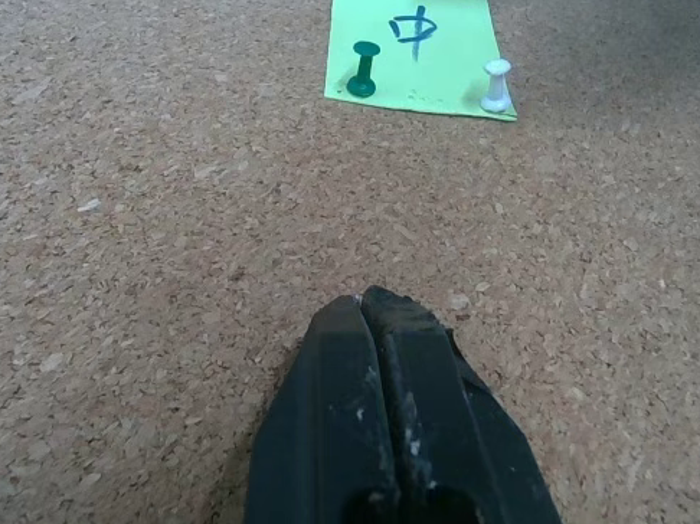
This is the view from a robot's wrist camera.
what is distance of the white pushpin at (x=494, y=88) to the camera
14.9 cm.

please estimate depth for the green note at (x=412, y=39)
17.2 cm.

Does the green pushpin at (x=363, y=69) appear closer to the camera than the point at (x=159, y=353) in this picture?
Nope.

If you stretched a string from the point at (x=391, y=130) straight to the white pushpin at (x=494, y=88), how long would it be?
3.0 cm.

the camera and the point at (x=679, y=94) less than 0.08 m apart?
Nope.

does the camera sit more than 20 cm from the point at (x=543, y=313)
Nope.

